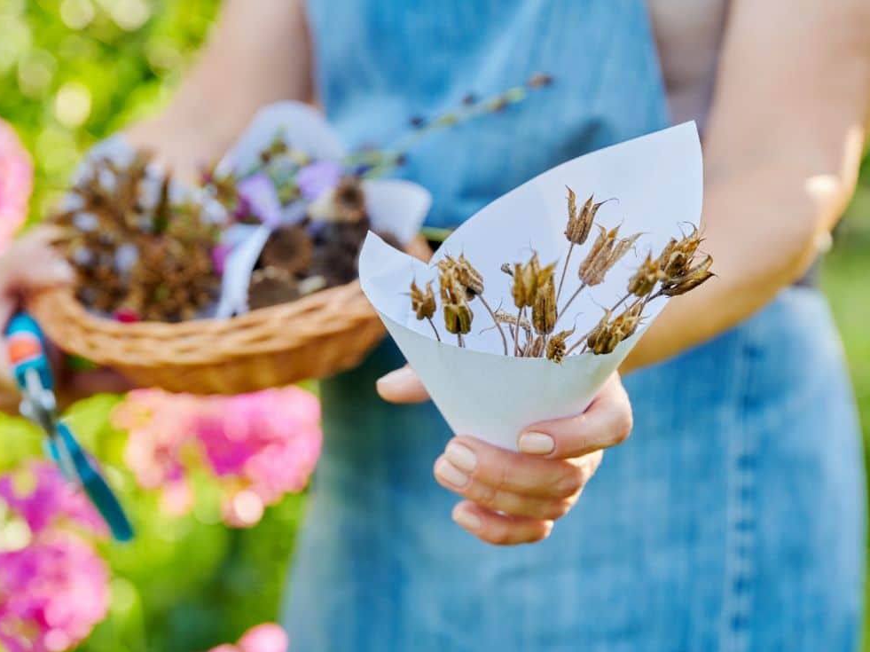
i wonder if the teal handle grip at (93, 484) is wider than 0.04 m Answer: No
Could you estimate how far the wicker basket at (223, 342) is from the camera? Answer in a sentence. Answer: Relative to the camera, the wicker basket at (223, 342) sits at a depth of 44.7 in.
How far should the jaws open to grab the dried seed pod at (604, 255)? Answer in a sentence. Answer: A grasp on the dried seed pod at (604, 255) requires a jaw opening of about 0.6 in.
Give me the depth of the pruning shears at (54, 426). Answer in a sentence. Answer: The pruning shears at (54, 426) lies at roughly 49.5 in from the camera.
